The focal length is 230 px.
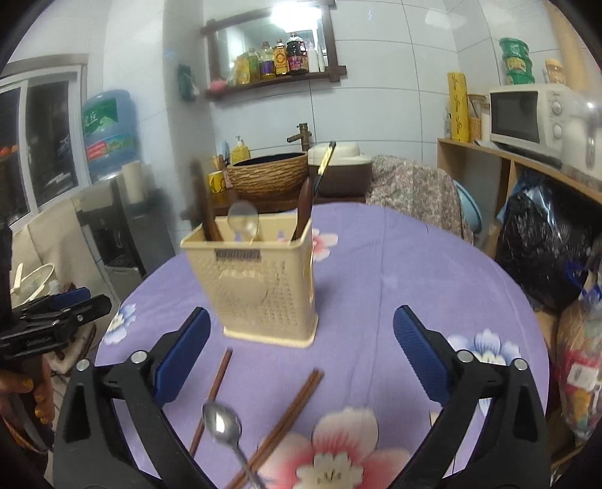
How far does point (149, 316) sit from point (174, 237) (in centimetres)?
83.4

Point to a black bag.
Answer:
(542, 241)

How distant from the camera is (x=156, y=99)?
735mm

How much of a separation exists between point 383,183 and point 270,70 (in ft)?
2.61

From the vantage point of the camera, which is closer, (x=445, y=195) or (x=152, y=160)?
(x=445, y=195)

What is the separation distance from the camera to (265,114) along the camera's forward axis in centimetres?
110.5

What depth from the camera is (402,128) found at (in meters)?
1.04

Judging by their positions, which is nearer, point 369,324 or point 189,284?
point 369,324

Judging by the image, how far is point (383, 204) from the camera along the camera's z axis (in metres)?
0.79

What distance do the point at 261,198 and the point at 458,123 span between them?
0.98m

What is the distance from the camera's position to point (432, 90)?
0.90m

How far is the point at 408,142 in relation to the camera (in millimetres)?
1072

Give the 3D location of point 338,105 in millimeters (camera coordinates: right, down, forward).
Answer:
(188, -710, 1040)

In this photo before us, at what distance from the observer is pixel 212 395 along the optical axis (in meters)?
0.21

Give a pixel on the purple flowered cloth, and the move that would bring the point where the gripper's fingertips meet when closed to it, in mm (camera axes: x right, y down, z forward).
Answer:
[395,282], offset (155, 30, 231)

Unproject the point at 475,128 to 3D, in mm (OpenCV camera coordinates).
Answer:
(809, -533, 755)

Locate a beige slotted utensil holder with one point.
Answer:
(260,286)

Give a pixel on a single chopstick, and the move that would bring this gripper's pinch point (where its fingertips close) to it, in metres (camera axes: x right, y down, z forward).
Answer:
[215,391], offset (-0.104, 0.140, 0.090)

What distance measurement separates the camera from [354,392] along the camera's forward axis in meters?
0.21

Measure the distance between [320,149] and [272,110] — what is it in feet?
1.86

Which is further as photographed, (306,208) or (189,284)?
(189,284)

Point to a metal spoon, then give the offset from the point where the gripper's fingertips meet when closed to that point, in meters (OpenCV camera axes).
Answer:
(222, 418), offset (-0.087, 0.153, 0.057)
